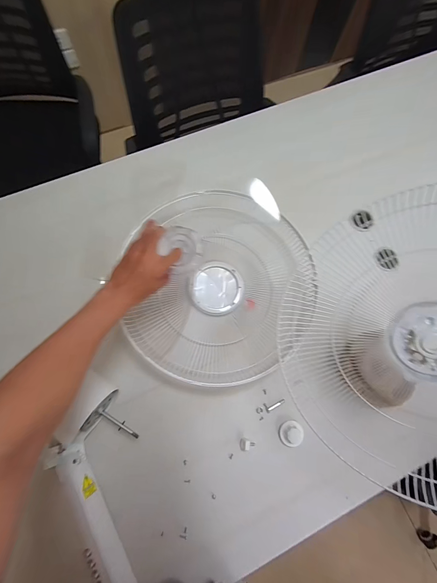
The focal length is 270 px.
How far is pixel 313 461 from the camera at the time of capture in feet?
1.898

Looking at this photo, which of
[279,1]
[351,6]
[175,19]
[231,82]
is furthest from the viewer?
[351,6]

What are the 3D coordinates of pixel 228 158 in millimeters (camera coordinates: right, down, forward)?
(27, -364, 743)

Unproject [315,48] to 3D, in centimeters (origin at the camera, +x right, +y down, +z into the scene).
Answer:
(59.6, -148.5, 166.4)

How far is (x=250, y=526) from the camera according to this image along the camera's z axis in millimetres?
547

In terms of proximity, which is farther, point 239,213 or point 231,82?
point 231,82

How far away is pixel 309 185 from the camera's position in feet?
2.410

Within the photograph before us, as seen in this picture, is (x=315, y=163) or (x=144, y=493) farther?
(x=315, y=163)

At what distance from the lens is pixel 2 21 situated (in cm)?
80.9

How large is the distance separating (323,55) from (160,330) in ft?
6.625

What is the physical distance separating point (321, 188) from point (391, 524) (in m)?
1.444

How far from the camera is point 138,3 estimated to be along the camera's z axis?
633 millimetres

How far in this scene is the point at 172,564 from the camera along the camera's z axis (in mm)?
518

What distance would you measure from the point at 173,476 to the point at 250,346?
0.314 m

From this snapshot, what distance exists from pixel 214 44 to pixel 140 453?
3.500ft

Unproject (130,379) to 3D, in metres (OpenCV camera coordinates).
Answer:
(-0.193, 0.192, 0.594)

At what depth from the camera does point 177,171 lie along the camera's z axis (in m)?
0.700

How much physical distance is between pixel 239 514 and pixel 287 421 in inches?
8.04

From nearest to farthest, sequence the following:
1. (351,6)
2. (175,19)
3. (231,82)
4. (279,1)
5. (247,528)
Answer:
(247,528)
(175,19)
(231,82)
(279,1)
(351,6)

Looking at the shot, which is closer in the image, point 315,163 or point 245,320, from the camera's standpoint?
point 245,320

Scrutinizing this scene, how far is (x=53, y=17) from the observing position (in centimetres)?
107.2

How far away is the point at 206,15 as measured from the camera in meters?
0.707

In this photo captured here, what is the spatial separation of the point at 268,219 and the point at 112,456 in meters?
0.629
